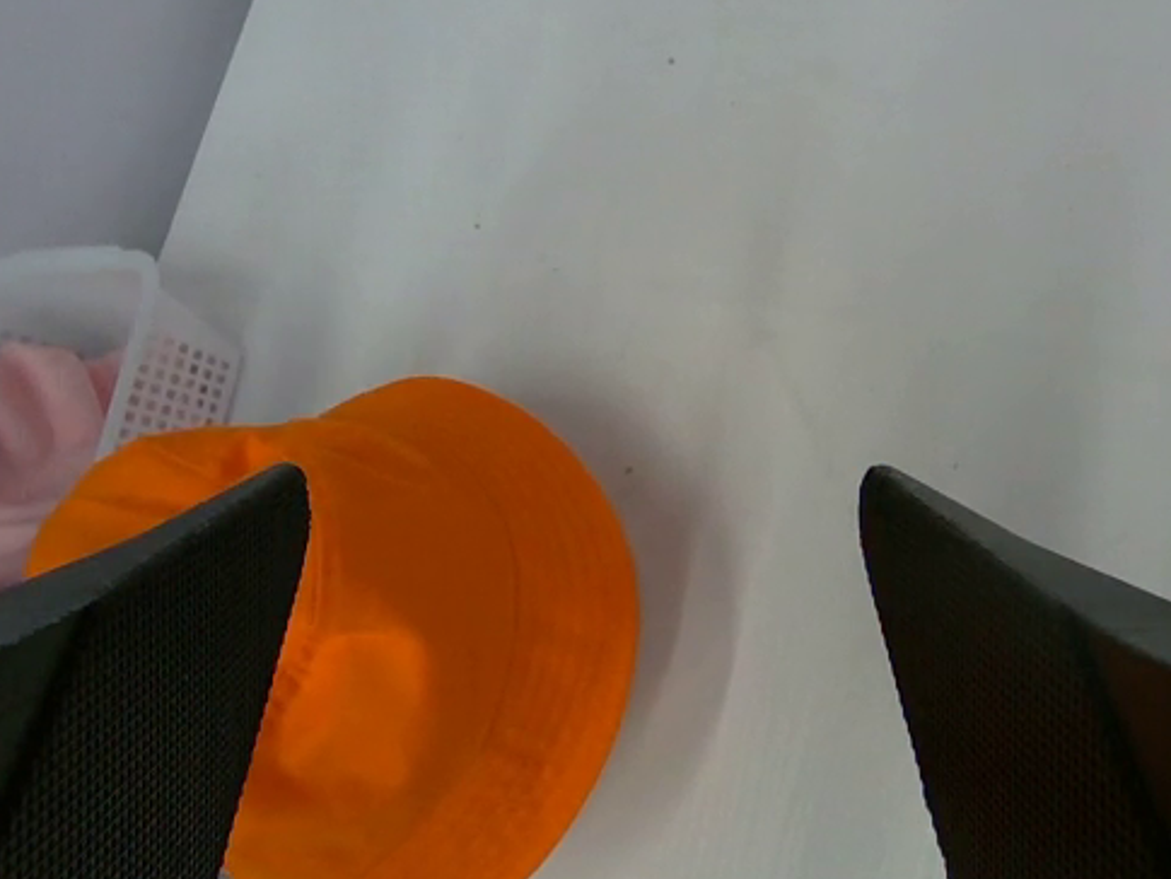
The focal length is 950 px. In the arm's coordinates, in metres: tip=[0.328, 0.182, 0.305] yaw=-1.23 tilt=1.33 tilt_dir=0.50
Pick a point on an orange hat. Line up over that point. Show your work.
Orange hat: pixel (450, 691)
Where the gripper would land: (986, 645)
Gap right in the image ≈ -0.142 m
Gap up in the image ≈ -0.020 m
Image right, in the arm's axes = (cos(yaw), sin(yaw)) = (cos(-1.23), sin(-1.23)) = (0.334, -0.942)
Image up, in the arm's axes = (-sin(yaw), cos(yaw)) = (0.942, 0.334)
Move = gap right × image right + gap up × image up = -0.142 × (0.334, -0.942) + (-0.020) × (0.942, 0.334) = (-0.066, 0.127) m
New position = tip + move = (0.328, 0.182) + (-0.066, 0.127) = (0.262, 0.309) m
Length of the move = √((-0.066)² + 0.127²) = 0.143 m
Lined up already (within 0.02 m)? 0.143 ≥ 0.02, so no
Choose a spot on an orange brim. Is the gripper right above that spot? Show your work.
Orange brim: pixel (503, 817)
Where the gripper would land: (986, 645)
Gap right in the image ≈ -0.150 m
Gap up in the image ≈ -0.060 m
Image right, in the arm's axes = (cos(yaw), sin(yaw)) = (cos(-1.23), sin(-1.23)) = (0.334, -0.942)
Image up, in the arm's axes = (-sin(yaw), cos(yaw)) = (0.942, 0.334)
Move = gap right × image right + gap up × image up = -0.150 × (0.334, -0.942) + (-0.060) × (0.942, 0.334) = (-0.107, 0.121) m
New position = tip + move = (0.328, 0.182) + (-0.107, 0.121) = (0.221, 0.303) m
Length of the move = √((-0.107)² + 0.121²) = 0.162 m
Lined up (within 0.02 m)? 0.162 ≥ 0.02, so no
